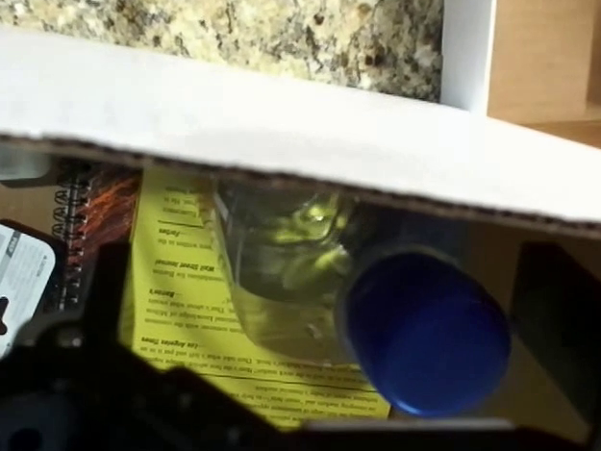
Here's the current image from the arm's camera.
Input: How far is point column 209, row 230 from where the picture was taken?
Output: about 31.7 centimetres
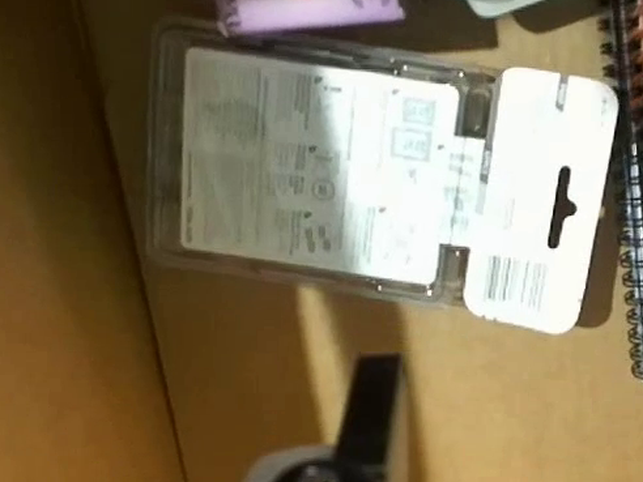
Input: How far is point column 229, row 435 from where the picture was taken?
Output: about 44.5 centimetres
